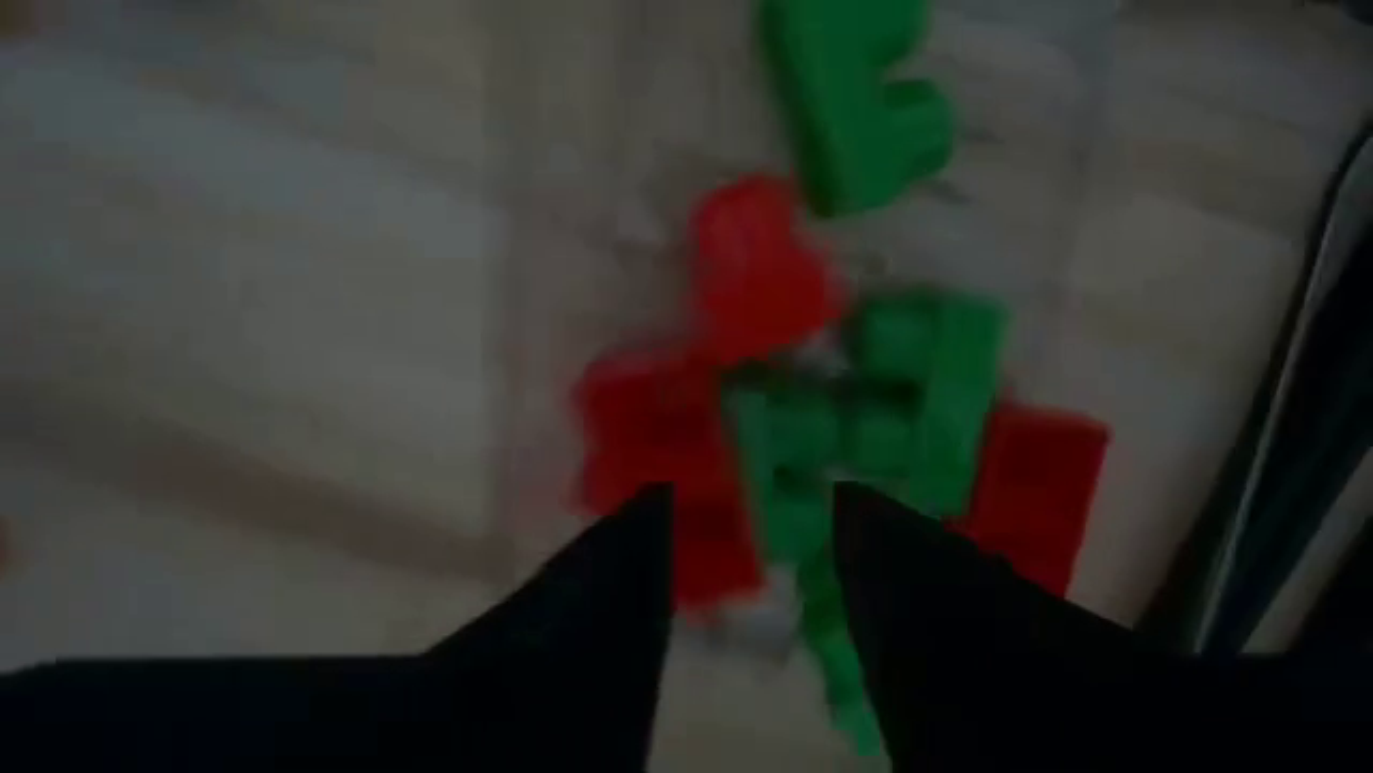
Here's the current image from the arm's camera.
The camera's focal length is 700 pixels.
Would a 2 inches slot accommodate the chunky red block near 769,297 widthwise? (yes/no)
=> yes
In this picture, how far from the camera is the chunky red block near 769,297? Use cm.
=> 16.3 centimeters
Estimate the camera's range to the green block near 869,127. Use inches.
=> 7.1 inches
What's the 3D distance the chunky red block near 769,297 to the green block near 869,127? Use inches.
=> 2.2 inches
